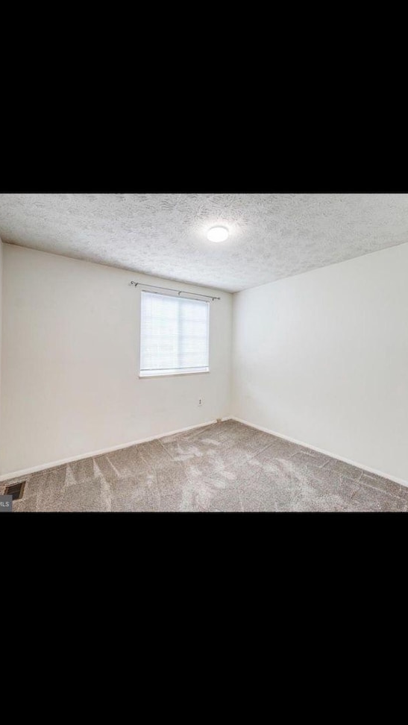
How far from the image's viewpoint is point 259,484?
89.8 inches

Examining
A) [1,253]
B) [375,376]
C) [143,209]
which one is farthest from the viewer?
[375,376]

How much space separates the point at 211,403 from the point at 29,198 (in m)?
3.22

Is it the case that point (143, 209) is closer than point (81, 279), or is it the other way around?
point (143, 209)

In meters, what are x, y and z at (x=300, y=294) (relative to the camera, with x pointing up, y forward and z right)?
(0.88, 3.19, 1.23)

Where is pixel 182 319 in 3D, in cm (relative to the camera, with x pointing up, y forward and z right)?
(63, 360, -32)

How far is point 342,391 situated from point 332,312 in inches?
35.5

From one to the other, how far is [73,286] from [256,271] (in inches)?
84.3

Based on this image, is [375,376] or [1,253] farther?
[375,376]

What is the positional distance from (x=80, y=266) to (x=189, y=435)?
246 cm

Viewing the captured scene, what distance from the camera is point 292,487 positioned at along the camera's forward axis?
225 centimetres

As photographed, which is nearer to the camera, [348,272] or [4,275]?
[4,275]

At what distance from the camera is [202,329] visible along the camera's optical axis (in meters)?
3.84

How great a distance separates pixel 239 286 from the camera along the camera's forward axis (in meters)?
3.75

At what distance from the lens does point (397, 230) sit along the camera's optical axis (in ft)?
6.88

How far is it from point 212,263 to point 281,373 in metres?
1.73

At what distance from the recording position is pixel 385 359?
98.4 inches

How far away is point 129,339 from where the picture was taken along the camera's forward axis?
307 cm

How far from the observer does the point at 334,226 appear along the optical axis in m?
2.01

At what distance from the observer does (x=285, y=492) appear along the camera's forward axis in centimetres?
216

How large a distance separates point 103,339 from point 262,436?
2421 millimetres

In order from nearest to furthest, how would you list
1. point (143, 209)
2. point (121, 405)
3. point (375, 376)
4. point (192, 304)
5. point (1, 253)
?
point (143, 209) → point (1, 253) → point (375, 376) → point (121, 405) → point (192, 304)

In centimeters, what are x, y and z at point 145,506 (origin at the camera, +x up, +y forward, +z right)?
(-109, 194, -45)
